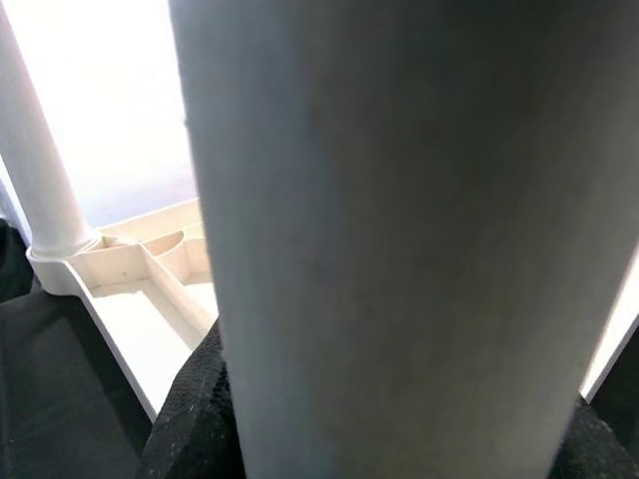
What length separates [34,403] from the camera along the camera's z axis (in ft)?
0.79

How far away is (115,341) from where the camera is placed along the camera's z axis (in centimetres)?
26.8

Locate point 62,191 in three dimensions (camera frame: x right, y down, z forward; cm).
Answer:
(-20.5, -4.2, 31.5)

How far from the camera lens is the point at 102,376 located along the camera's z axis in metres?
0.25

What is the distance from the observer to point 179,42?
1.85 inches

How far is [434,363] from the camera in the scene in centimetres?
5.3

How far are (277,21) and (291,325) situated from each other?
3.7cm

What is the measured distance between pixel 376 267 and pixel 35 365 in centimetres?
30.4

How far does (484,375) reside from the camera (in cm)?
5.4

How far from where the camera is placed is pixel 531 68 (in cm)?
3.9

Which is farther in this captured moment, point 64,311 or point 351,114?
point 64,311

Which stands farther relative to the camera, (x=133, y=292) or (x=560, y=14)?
(x=133, y=292)

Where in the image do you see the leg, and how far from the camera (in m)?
(400, 240), 0.046 m

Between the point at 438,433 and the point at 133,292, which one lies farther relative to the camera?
the point at 133,292

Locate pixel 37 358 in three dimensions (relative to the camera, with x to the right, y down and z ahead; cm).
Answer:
(-19.2, 7.8, 27.1)

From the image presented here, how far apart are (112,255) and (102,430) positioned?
6.07 inches

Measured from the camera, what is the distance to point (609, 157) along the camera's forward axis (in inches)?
1.70
